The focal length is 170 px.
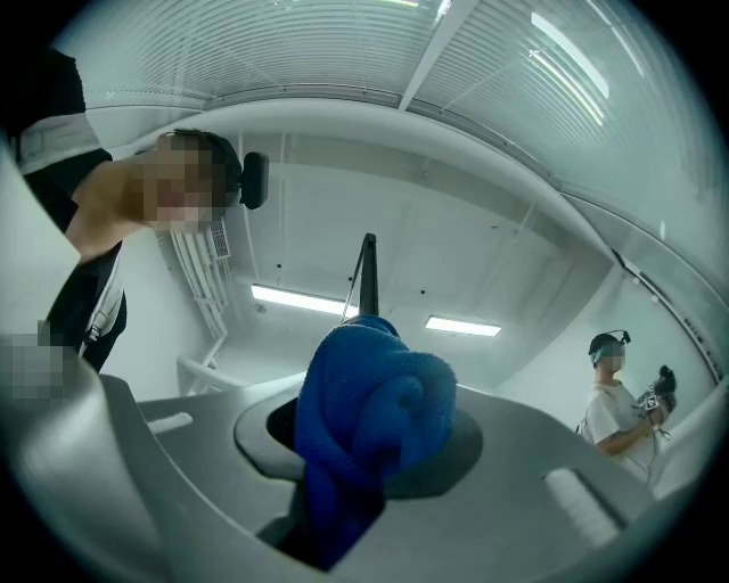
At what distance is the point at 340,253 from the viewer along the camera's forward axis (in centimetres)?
206.4

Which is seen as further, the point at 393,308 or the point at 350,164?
the point at 393,308

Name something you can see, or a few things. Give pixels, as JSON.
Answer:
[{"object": "cloth", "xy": [371, 421]}]

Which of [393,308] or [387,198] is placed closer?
[387,198]

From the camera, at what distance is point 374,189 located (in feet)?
5.302

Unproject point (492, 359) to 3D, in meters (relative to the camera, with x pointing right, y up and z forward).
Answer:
(2.577, -1.497, 2.755)

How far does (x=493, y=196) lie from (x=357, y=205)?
152.8cm

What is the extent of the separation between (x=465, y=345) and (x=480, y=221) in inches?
89.67

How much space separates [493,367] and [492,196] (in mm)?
3051

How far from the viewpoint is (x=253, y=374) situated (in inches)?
84.13

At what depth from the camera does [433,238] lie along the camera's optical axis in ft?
6.121

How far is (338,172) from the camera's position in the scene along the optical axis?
1.530 meters

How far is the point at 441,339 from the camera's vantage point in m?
2.747

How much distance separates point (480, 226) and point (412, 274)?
1.009m

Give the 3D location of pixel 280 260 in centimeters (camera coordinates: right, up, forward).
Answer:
(-108.0, 31.1, 215.7)

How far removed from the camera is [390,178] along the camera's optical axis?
153.9 centimetres

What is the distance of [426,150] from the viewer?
1.188m

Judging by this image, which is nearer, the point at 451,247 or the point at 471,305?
the point at 451,247
